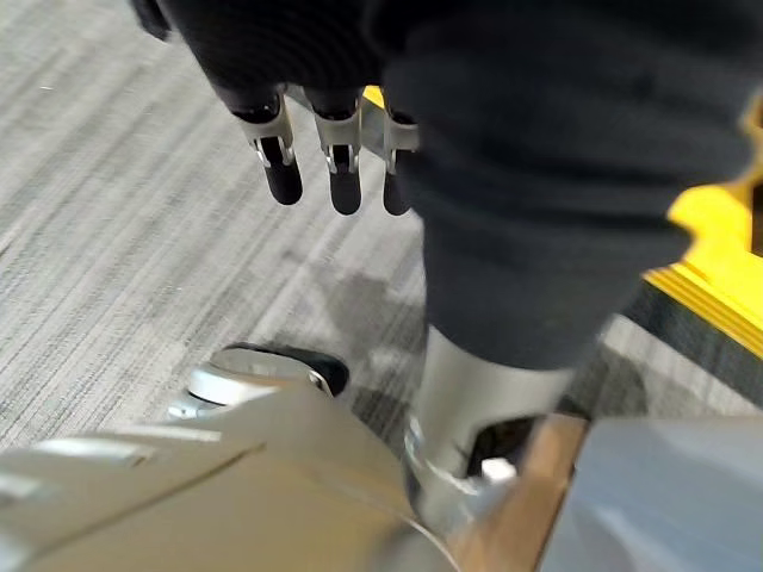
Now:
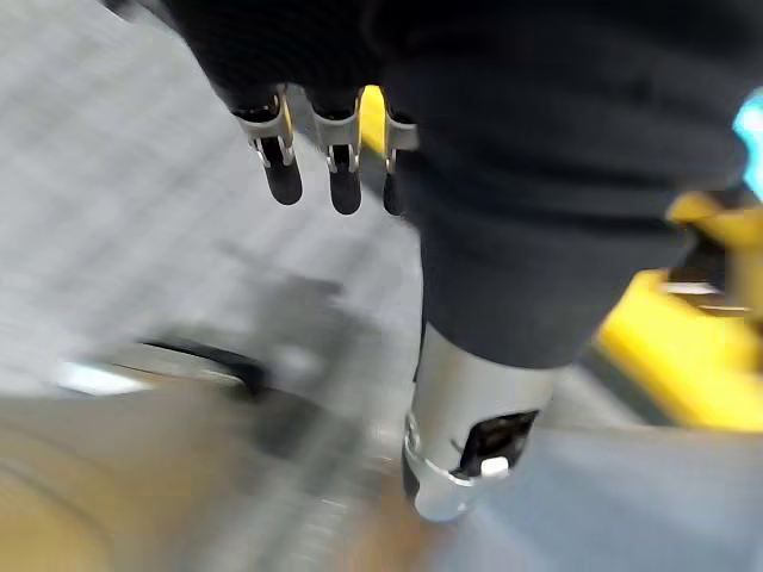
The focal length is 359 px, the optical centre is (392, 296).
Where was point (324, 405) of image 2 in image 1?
[400, 398]
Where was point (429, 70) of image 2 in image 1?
on the gripper
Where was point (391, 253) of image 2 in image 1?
hidden
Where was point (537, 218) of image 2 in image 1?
on the gripper
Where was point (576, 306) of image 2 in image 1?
on the gripper
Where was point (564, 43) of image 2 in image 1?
on the gripper
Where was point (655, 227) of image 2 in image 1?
on the gripper
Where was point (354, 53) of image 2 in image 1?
on the gripper
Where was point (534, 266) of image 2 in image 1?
on the gripper
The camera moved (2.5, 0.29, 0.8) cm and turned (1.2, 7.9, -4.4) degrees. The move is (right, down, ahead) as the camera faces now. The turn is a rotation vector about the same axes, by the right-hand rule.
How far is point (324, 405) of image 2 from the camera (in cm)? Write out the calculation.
Match in image 1: (400, 398)
Lens distortion: small
Without the rotation = (400, 398) rotated by (-1.2, -7.9, 4.4) degrees = (342, 405)
Parallax in x = 342 - 324 = 18 px
Pixels from centre = 342 - 392 = -50 px
Depth = (focal length × move right - pixels from centre × move ahead) / parallax = (359 × 2.5 - (-50) × 0.8) / 18 = (897.5 - (-40)) / 18 = 937.5 / 18 = 52.1 cm
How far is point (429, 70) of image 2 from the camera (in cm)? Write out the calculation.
Match in image 1: it moves with the camera, so can't triangulate
Estimated depth ≈ 6.0 cm
